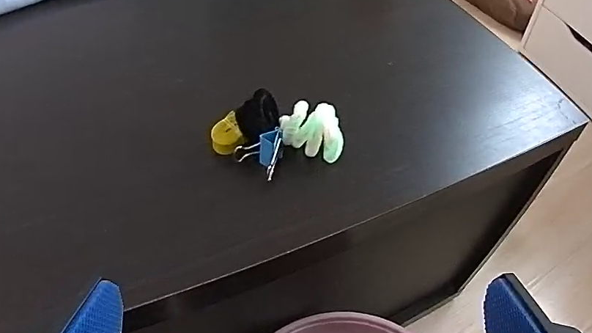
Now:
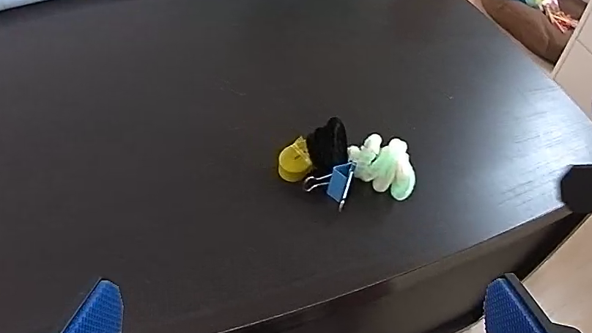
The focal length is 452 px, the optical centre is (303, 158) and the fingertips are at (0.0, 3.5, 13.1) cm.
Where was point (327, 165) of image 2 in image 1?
[256, 135]
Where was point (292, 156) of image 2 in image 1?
[223, 130]
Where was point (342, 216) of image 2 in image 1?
[276, 183]
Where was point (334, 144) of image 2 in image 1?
[261, 114]
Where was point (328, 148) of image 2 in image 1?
[257, 119]
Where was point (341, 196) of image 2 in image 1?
[269, 163]
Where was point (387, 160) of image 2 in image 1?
[314, 125]
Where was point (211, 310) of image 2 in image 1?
[149, 281]
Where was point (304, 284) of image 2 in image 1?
[238, 250]
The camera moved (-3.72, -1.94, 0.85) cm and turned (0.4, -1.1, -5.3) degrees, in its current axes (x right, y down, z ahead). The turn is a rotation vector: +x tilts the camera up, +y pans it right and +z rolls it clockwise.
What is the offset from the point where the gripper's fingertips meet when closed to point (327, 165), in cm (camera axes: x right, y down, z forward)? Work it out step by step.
Match in image 1: (256, 135)
Lens distortion: small
Corrected for the turn = (256, 135) rotated by (-0.4, 1.1, 5.3) degrees = (267, 134)
Disparity in x = 267 - 327 = -60 px
Pixels from centre = 267 - 303 = -36 px
Depth = (focal length × move right - pixels from centre × move ahead) / disparity = (452 × (-3.72) - (-36) × 0.85) / (-60) = (-1681.44 - (-30.6)) / (-60) = -1650.84 / (-60) = 27.5 cm
Right of the camera = (x - centre x) × depth / focal length = (327 - 303) × 27.5 / 452 = 1.5 cm
Down from the camera = (y - centre y) × depth / focal length = (165 - 158) × 27.5 / 452 = 0.4 cm
Offset = (right, down, depth) - fingertips = (1.5, 0.4, 27.5) - (0.0, 3.5, 13.1) = (1.5, -3.1, 14.4) cm
Between the fingers? no
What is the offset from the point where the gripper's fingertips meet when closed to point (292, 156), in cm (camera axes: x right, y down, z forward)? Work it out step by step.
Match in image 1: (223, 130)
Lens distortion: small
Corrected for the turn = (223, 130) rotated by (-0.4, 1.1, 5.3) degrees = (235, 126)
Disparity in x = 235 - 292 = -57 px
Pixels from centre = 235 - 303 = -68 px
Depth = (focal length × move right - pixels from centre × move ahead) / disparity = (452 × (-3.72) - (-68) × 0.85) / (-57) = (-1681.44 - (-57.8)) / (-57) = -1623.64 / (-57) = 28.5 cm
Right of the camera = (x - centre x) × depth / focal length = (292 - 303) × 28.5 / 452 = -0.7 cm
Down from the camera = (y - centre y) × depth / focal length = (156 - 158) × 28.5 / 452 = -0.1 cm
Offset = (right, down, depth) - fingertips = (-0.7, -0.1, 28.5) - (0.0, 3.5, 13.1) = (-0.7, -3.6, 15.4) cm
Between the fingers? no
